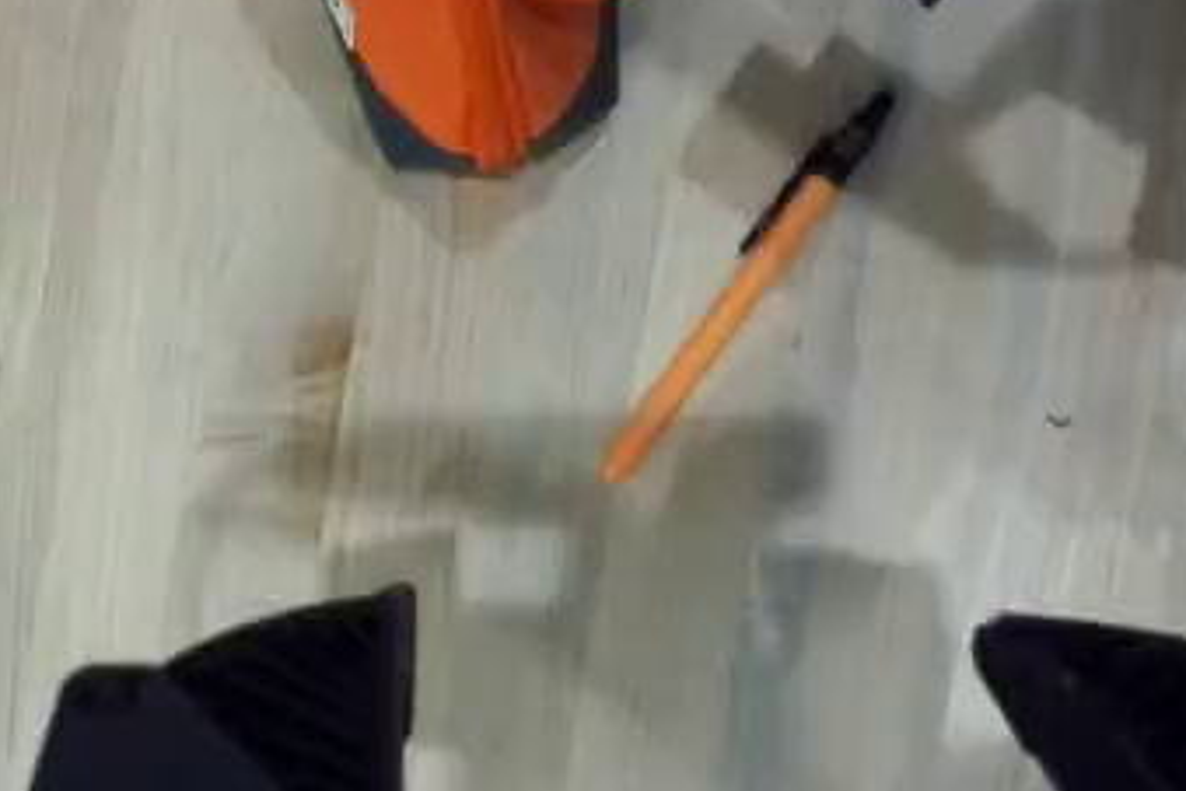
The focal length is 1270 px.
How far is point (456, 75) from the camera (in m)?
0.35
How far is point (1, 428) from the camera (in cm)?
43.0
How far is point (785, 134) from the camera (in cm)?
40.3
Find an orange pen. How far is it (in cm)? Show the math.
Pixel: (795, 215)
Endpoints: (602, 480), (884, 92)
Apparent size = √((884 - 602)² + (480 - 92)²) = 480 px
Actual size ≈ 14.8 cm
Distance from the camera = focal length · actual size / apparent size = 1270 · 14.8 / 480 = 39.2 cm
